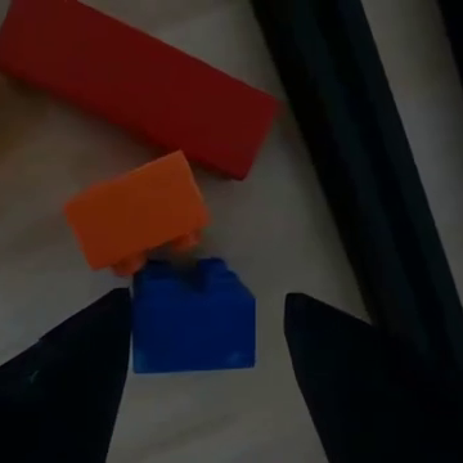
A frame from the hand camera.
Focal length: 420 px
> If the camera image were flipped horizontally, on which side of the red block at (64, 49) would the small blue block at (193, 309) appear, left or right?
Left
> After rotating the picture a whole turn, is the orange block at (139, 212) on the right or left of the red block at (64, 49)?
Right
> Would cropping away the left half of this picture keep the orange block at (139, 212) in view?
No
